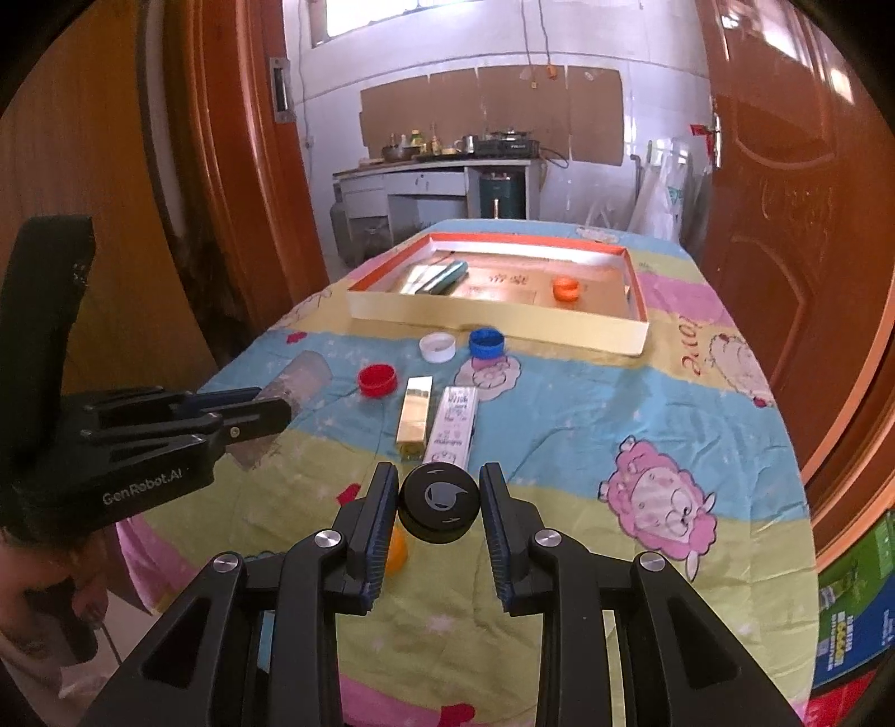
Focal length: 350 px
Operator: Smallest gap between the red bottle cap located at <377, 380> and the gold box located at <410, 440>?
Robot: about 1.8 centimeters
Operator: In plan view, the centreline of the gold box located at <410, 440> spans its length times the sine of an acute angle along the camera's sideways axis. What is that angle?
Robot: about 7 deg
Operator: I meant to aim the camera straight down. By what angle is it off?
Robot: about 54 deg
